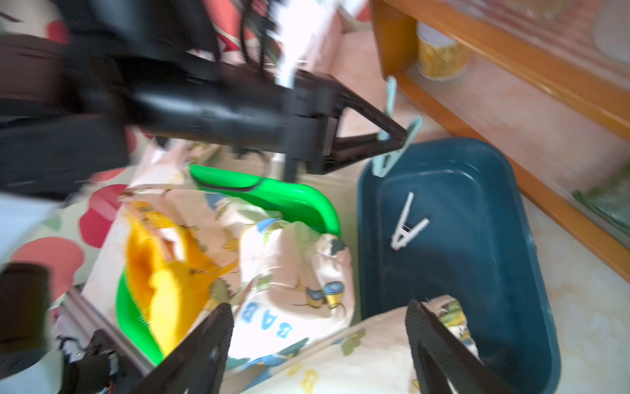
Sideways move to line up with the white clothespin at (403, 235), please. Tell me briefly.
Answer:
Estimate: 12.1 cm right.
is the dark blue bin at (471, 259) on the gripper's right side
(yes/no)
Answer:
Yes
Along the direction of approach, how far does the white clothespin at (403, 235) lie ahead of the tips? Tell me briefly.
Answer:
Still 19.0 cm.
Compute the depth of the dark blue bin at (471, 259) in camera coordinates. Tell me briefly.
Answer:
27.2 cm or so.
